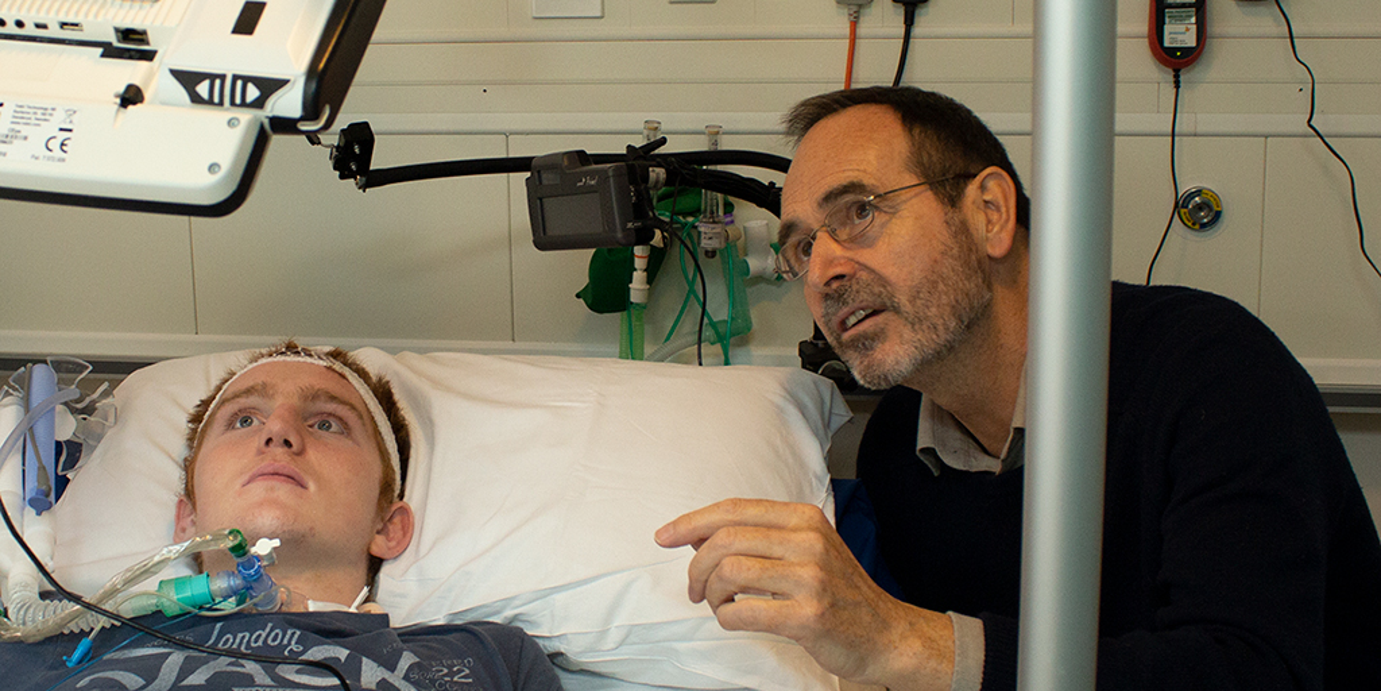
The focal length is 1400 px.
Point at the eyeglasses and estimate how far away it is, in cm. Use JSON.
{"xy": [839, 227], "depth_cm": 110.4}
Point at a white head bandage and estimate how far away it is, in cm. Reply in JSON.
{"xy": [348, 378], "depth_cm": 123.3}
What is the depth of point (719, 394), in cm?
123.4
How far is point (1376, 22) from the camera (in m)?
1.368
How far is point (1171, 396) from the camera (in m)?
0.968
